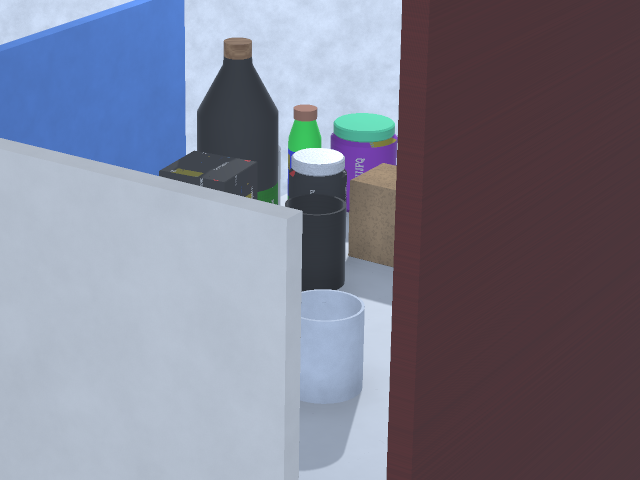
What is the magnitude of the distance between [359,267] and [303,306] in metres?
0.307

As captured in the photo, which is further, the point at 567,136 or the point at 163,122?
the point at 163,122

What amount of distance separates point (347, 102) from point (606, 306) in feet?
11.324

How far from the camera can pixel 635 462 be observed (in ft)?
5.699

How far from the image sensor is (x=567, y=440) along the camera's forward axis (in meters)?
1.585

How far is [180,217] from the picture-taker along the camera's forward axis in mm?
1390

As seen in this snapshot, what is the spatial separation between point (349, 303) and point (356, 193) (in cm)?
32.4

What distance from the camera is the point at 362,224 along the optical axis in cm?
229.8

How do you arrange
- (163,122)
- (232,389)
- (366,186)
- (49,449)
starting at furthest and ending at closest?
(163,122) → (366,186) → (49,449) → (232,389)

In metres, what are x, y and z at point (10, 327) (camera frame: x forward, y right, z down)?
(1.520, -0.243, 0.069)

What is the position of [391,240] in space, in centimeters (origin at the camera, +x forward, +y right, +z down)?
(228.2, 8.4, 0.1)

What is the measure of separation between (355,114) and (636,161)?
925mm

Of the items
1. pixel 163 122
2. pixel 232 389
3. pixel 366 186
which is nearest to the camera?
pixel 232 389

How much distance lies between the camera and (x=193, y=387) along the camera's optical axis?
56.44 inches

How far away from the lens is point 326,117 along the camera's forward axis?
16.499ft

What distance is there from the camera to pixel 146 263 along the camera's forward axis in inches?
55.96

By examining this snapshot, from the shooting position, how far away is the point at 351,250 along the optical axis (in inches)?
91.27

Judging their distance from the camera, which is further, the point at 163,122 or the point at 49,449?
the point at 163,122

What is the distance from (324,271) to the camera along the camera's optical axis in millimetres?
2209

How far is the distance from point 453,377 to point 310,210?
2.936ft

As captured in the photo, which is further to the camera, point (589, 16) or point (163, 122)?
point (163, 122)

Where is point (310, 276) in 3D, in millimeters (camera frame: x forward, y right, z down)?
(2210, -11, 42)

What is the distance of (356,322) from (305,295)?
7.7 centimetres
